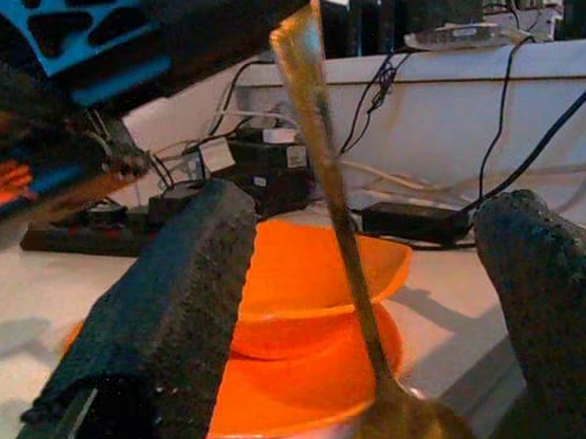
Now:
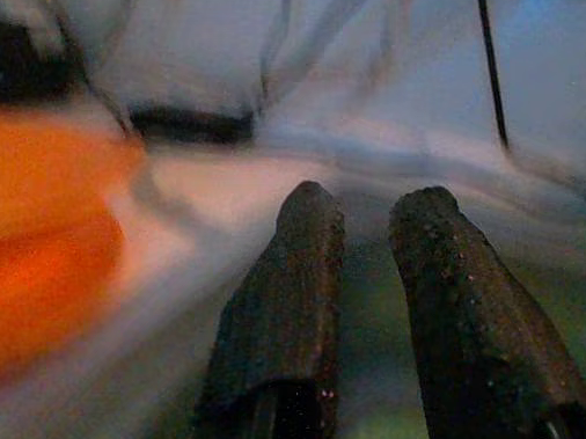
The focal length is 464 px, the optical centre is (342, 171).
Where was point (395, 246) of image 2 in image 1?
on the gripper
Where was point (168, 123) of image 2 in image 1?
[394, 222]
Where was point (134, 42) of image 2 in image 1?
[362, 155]
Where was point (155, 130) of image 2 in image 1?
[384, 228]
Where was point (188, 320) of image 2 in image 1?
[457, 394]
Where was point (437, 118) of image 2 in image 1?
out of view
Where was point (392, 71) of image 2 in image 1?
out of view
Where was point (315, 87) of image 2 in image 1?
[529, 185]
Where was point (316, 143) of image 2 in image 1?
hidden
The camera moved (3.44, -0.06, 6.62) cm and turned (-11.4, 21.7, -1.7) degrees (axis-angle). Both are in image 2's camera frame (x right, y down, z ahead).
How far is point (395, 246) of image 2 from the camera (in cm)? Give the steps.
Same point in image 1: it moves with the camera, so can't triangulate
Depth ≈ 9.3 cm
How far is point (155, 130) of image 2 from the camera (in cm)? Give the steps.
Same point in image 1: (384, 228)
Lens distortion: small
Corrected for the turn = (384, 228) rotated by (11.4, -21.7, 1.7) degrees = (204, 133)
Shift in x = 204 - 155 = 49 px
Pixels from centre = 204 - 342 = -138 px
Depth = (focal length · move right - pixels from centre · move ahead) / shift = (464 · 3.44 - (-138) · 6.62) / 49 = (1596.16 - (-913.56)) / 49 = 2509.72 / 49 = 51.2 cm
